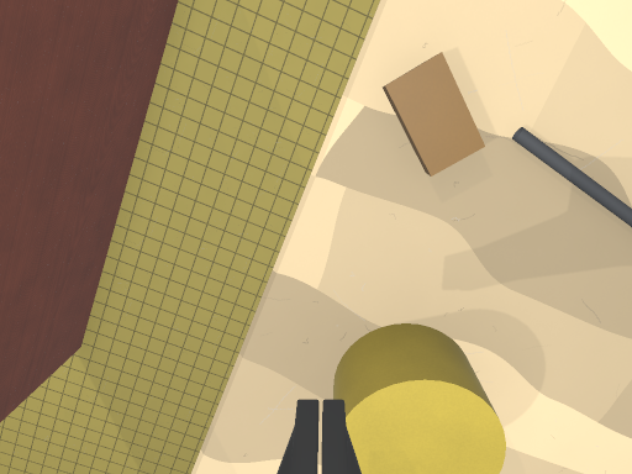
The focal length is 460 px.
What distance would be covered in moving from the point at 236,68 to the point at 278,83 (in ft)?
0.258

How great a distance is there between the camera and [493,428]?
14.8 cm

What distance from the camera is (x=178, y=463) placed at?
1.095m

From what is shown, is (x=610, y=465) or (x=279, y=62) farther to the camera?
(x=279, y=62)

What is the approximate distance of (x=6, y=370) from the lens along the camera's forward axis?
0.730 m

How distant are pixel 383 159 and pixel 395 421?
91 mm

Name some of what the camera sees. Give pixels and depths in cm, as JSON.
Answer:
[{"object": "cylinder", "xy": [419, 422], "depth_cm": 14.8}, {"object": "block", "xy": [433, 115], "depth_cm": 15.2}]

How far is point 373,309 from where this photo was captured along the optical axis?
0.598 feet

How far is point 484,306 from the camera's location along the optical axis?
180 millimetres

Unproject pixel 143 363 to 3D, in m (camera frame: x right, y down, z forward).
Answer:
(-0.378, 0.279, 1.025)

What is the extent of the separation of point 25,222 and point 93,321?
0.436m

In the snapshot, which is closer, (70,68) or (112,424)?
(70,68)

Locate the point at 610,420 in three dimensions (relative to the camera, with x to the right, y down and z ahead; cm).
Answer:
(12.9, 8.0, 19.2)

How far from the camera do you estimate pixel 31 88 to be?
537 millimetres

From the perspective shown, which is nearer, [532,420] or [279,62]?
[532,420]

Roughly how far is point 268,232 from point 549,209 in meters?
0.786

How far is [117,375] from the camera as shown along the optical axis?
1036mm

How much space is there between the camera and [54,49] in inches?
21.74
